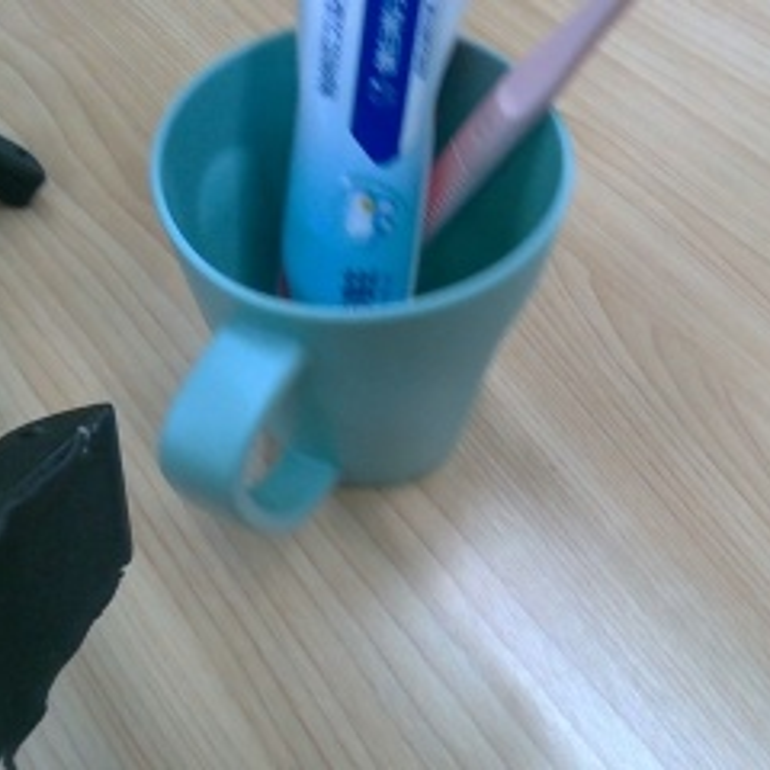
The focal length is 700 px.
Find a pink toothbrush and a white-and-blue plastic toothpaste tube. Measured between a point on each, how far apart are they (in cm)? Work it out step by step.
Pink toothbrush: pixel (514, 104), depth ≈ 14.7 cm
White-and-blue plastic toothpaste tube: pixel (376, 43), depth ≈ 12.9 cm
Gap across the image ≈ 2.9 cm
Depth gap = 14.7 - 12.9 = 1.8 cm
Straight-line distance = √(gap across the image² + depth gap²) = √(2.9² + 1.8²) = 3.4 cm
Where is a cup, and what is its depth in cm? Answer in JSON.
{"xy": [338, 386], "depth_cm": 14.6}
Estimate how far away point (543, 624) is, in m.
0.193
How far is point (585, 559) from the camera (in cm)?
20.2
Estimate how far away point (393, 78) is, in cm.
13.3
